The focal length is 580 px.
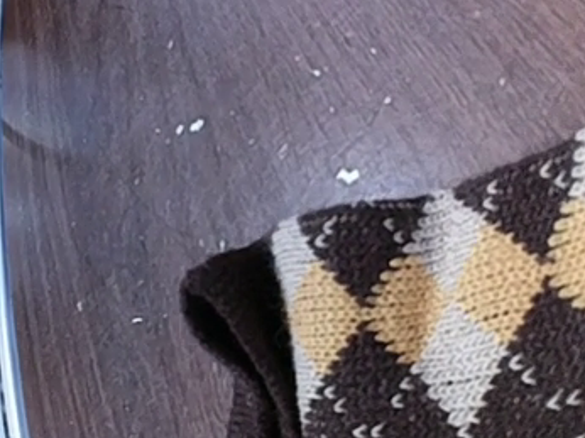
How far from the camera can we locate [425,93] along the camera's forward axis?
9.3 cm

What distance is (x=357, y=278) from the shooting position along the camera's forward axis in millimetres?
86

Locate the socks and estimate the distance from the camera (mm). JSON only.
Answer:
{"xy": [538, 352], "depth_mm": 70}

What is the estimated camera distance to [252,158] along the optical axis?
0.121 meters

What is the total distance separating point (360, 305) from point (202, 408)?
54 mm

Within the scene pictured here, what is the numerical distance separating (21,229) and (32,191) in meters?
0.017

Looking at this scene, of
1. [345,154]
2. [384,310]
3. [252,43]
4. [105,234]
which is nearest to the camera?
[384,310]

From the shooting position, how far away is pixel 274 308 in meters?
0.097

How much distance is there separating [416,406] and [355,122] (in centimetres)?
5.1

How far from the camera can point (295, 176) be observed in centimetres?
11.1

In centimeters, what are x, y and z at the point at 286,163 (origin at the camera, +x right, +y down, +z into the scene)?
(-0.1, -1.1, 11.3)

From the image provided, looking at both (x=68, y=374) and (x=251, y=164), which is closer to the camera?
(x=251, y=164)

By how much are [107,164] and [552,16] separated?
0.429ft

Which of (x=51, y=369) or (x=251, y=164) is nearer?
(x=251, y=164)

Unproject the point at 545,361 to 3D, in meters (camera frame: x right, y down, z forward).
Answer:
(0.033, 0.019, 0.069)

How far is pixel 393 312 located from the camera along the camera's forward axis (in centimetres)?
8.3

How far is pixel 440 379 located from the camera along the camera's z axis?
0.077m

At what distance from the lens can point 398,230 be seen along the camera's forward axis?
0.281ft
